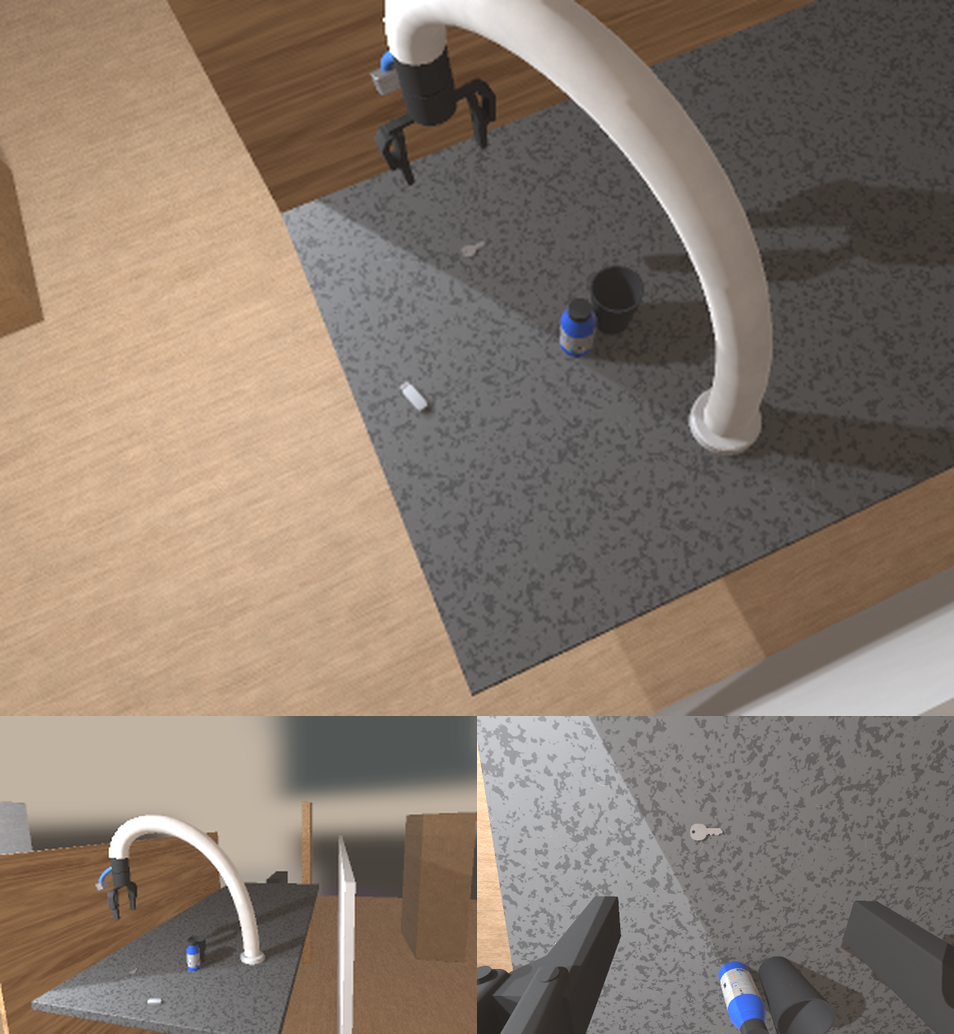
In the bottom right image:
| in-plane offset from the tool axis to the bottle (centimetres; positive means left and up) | (-5.6, -19.7) |
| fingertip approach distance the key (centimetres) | 21.7 |
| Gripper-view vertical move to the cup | down |
